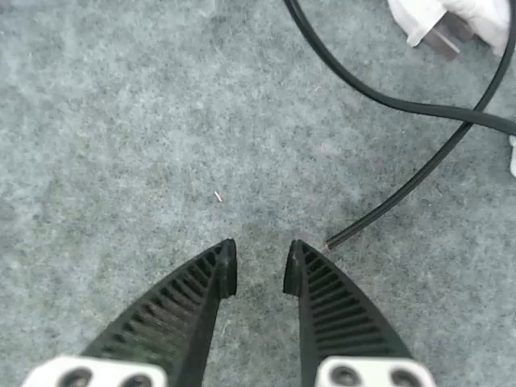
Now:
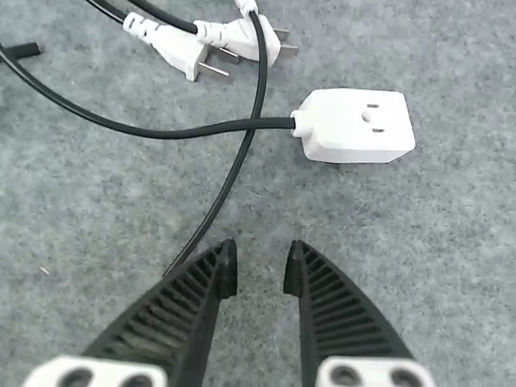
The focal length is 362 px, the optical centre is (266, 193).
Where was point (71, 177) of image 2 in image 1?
[265, 112]
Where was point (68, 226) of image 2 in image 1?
[250, 161]
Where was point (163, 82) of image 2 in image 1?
[379, 38]
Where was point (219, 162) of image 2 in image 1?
[411, 145]
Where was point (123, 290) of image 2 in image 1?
[283, 241]
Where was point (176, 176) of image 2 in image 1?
[365, 145]
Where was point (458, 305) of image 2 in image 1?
out of view
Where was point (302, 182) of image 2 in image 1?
[490, 196]
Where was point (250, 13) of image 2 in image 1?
out of view
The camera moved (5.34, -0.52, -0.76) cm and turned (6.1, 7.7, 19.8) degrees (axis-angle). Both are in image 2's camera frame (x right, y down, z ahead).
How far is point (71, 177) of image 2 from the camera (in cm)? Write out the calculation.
In image 1: (265, 112)
Lens distortion: small
Corrected for the turn = (265, 112) rotated by (-6.1, -7.7, -19.8) degrees = (197, 164)
Disparity in x = 197 - 71 = 126 px
Pixels from centre = 197 - 266 = -69 px
Depth = (focal length * move right - pixels from centre * move ahead) / disparity = (362 * 5.34 - (-69) * (-0.76)) / 126 = (1933.08 - 52.44) / 126 = 1880.64 / 126 = 14.9 cm
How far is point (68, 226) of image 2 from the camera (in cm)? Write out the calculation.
In image 1: (250, 161)
Lens distortion: small
Corrected for the turn = (250, 161) rotated by (-6.1, -7.7, -19.8) degrees = (198, 215)
Disparity in x = 198 - 68 = 130 px
Pixels from centre = 198 - 266 = -68 px
Depth = (focal length * move right - pixels from centre * move ahead) / disparity = (362 * 5.34 - (-68) * (-0.76)) / 130 = (1933.08 - 51.68) / 130 = 1881.4 / 130 = 14.5 cm
